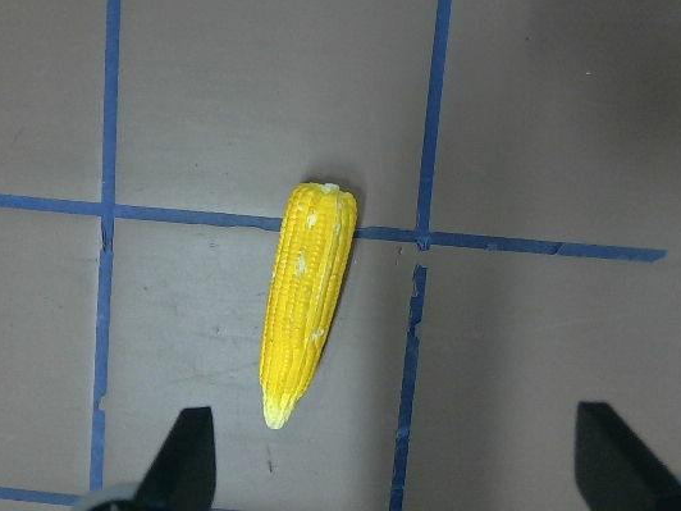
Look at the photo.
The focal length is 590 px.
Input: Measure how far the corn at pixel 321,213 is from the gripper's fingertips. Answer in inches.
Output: It measures 9.8 in.
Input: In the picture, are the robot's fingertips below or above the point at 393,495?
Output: The robot's fingertips appear above the point at 393,495 in the picture.
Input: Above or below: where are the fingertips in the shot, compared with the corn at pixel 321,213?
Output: In the shot, the fingertips are below the corn at pixel 321,213.
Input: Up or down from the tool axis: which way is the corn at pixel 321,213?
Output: It's up.
